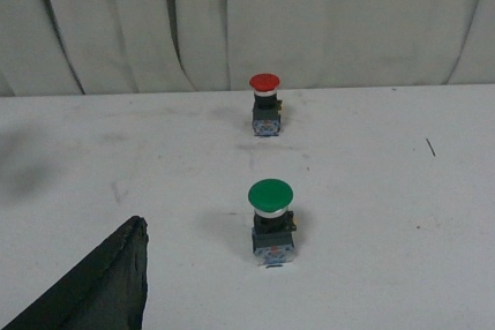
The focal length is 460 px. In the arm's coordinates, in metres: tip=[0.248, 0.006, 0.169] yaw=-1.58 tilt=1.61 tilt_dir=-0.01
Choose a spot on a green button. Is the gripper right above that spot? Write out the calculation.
Green button: at (271, 220)
Spot straight below the gripper: below the image
Error right in the image: about -0.020 m
Error up in the image: about 0.227 m
Image right, in the arm's axes = (cos(yaw), sin(yaw)) = (cos(-1.58), sin(-1.58)) = (-0.009, -1.000)
Image up, in the arm's axes = (-sin(yaw), cos(yaw)) = (1.000, -0.009)
Move = error right * image right + error up * image up = -0.020 * (-0.009, -1.000) + 0.227 * (1.000, -0.009) = (0.227, 0.018) m
New position = tip + move = (0.248, 0.006) + (0.227, 0.018) = (0.475, 0.024) m
Length of the move = sqrt(0.227^2 + 0.018^2) = 0.228 m
Lined up (within 0.02 m)? 0.228 >= 0.02, so no
